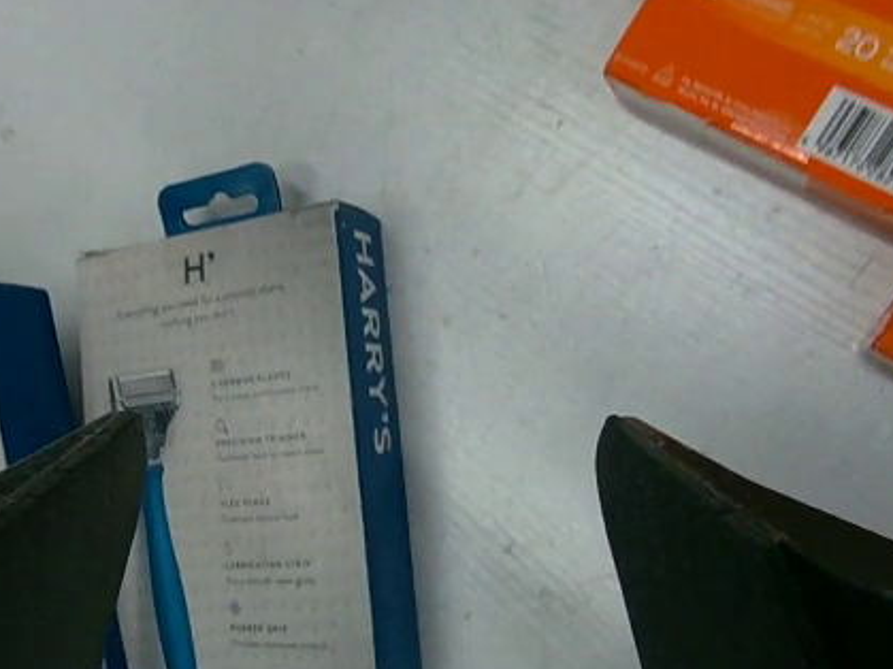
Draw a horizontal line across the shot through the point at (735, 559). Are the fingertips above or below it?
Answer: In the shot, the fingertips are above the point at (735, 559).
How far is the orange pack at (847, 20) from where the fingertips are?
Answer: 17.3 cm, roughly.
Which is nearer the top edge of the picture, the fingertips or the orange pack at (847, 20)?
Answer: The orange pack at (847, 20) is closer to the top edge than the fingertips.
